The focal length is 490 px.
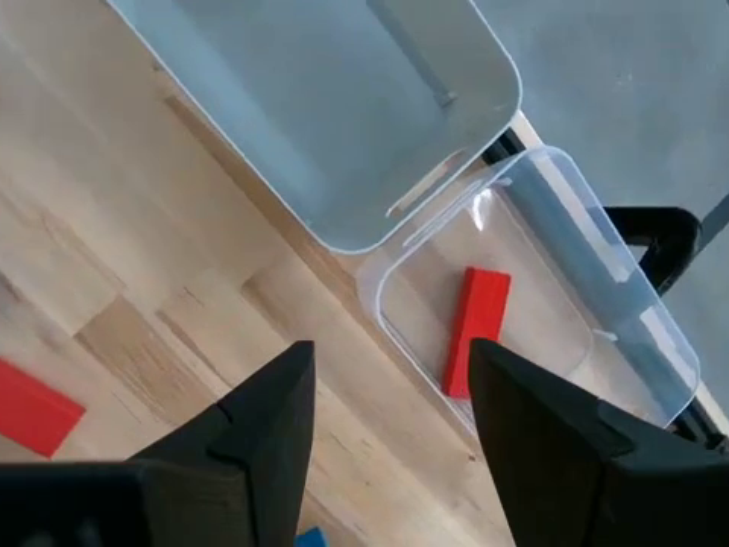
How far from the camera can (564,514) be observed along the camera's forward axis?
2.67 inches

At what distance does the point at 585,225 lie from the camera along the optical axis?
32.8cm

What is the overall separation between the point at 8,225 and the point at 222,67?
0.153 meters

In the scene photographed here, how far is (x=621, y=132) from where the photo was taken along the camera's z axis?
1404 millimetres

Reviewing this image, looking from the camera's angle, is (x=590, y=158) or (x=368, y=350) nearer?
(x=368, y=350)

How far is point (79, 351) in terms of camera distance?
11.32 inches

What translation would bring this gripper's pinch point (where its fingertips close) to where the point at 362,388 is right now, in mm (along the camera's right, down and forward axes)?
(-9, 60, 229)

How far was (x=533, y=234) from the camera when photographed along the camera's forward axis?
1.180 feet

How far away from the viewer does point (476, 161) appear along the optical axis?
1.133 feet

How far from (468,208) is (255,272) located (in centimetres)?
15.2

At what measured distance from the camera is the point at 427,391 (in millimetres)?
353

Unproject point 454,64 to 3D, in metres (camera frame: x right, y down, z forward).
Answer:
(0.054, -0.126, 0.298)

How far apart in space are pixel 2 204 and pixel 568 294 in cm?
37.6

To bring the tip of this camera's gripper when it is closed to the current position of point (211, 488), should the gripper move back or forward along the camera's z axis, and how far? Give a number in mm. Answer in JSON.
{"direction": "back", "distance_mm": 60}

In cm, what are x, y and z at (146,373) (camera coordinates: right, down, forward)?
(-13.4, 6.1, 29.9)

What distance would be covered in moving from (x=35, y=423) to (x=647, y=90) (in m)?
1.630

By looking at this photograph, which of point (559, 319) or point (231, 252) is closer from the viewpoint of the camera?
point (231, 252)

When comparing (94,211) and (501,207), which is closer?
(94,211)

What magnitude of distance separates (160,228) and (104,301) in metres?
0.055

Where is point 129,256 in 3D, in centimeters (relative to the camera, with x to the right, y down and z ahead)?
(-14.0, -1.0, 29.0)

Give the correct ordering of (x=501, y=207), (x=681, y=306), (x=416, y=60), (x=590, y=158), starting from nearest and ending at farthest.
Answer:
(x=416, y=60)
(x=501, y=207)
(x=590, y=158)
(x=681, y=306)

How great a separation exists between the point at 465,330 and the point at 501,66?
16.8 cm

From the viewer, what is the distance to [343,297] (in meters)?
0.329

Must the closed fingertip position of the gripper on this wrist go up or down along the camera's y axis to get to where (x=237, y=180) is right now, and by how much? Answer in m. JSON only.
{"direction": "up", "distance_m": 0.077}

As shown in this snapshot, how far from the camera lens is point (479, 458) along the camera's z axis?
0.370m

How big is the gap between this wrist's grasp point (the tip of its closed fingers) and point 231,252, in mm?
219

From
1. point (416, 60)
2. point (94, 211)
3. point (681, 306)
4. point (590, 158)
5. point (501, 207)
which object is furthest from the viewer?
point (681, 306)
